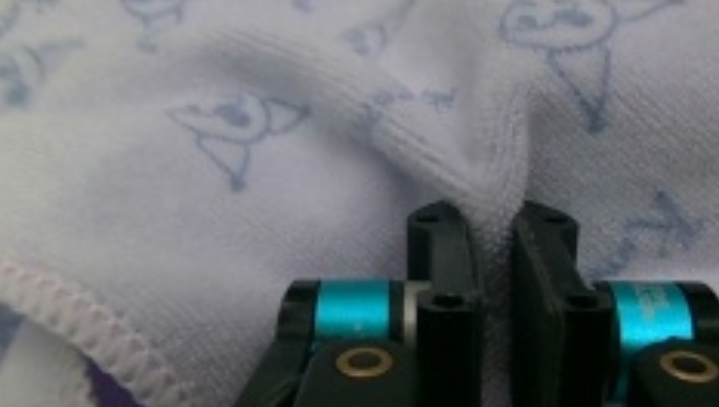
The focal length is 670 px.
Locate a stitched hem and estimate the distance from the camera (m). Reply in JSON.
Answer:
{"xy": [78, 319], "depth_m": 0.092}

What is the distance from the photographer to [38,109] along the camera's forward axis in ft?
0.479

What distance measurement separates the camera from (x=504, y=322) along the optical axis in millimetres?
102

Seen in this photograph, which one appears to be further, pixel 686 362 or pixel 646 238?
pixel 646 238

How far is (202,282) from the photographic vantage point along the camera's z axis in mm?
99

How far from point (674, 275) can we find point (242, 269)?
69mm

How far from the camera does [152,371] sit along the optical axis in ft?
0.301

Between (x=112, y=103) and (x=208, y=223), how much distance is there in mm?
46

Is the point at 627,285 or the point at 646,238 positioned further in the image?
the point at 646,238

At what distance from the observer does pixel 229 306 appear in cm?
9.7

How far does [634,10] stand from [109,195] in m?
0.098

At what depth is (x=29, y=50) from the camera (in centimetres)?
16.3

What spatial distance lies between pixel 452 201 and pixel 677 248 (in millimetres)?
38

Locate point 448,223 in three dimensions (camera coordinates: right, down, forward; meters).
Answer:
(0.013, 0.003, 0.099)

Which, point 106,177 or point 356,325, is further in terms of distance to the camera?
point 106,177

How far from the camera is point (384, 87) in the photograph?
12.5 centimetres

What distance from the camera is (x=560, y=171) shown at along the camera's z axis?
11.4 centimetres

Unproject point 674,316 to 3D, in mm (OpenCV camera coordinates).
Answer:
(38, 14, 77)

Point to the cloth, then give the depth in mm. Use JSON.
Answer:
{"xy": [232, 57], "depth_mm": 141}
